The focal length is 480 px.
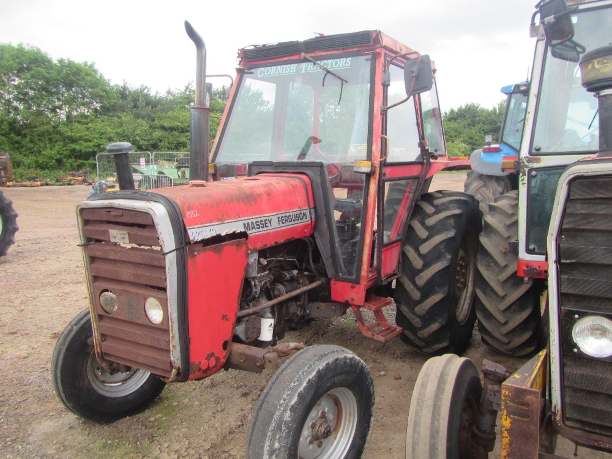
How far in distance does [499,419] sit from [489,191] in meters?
3.38

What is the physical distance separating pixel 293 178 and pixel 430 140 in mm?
1711

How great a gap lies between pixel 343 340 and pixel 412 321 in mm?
913

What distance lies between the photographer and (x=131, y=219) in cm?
243

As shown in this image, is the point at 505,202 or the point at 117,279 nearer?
the point at 117,279

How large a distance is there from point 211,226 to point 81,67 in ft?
95.5

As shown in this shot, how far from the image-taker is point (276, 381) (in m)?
2.32

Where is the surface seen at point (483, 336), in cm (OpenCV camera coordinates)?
(141, 85, 385)

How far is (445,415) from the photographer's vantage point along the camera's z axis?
2016 mm

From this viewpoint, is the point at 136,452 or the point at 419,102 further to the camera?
the point at 419,102

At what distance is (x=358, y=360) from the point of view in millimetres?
2660

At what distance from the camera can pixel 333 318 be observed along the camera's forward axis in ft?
16.4

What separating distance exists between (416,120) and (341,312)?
1.74m

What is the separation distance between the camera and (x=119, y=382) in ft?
10.4

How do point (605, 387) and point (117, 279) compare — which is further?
point (117, 279)

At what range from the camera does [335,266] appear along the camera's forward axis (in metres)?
3.42

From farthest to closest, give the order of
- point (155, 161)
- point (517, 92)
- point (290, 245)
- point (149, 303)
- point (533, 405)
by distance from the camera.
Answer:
point (155, 161)
point (517, 92)
point (290, 245)
point (149, 303)
point (533, 405)

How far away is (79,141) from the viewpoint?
2484 cm

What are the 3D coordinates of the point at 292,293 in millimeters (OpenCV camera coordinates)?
(-88, 419, 3154)

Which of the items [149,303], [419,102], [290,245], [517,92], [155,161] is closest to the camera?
[149,303]

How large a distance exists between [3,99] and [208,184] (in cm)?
2716

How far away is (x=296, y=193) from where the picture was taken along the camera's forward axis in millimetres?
3207

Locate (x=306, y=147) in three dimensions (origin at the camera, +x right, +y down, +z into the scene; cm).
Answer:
(0, -61, 361)
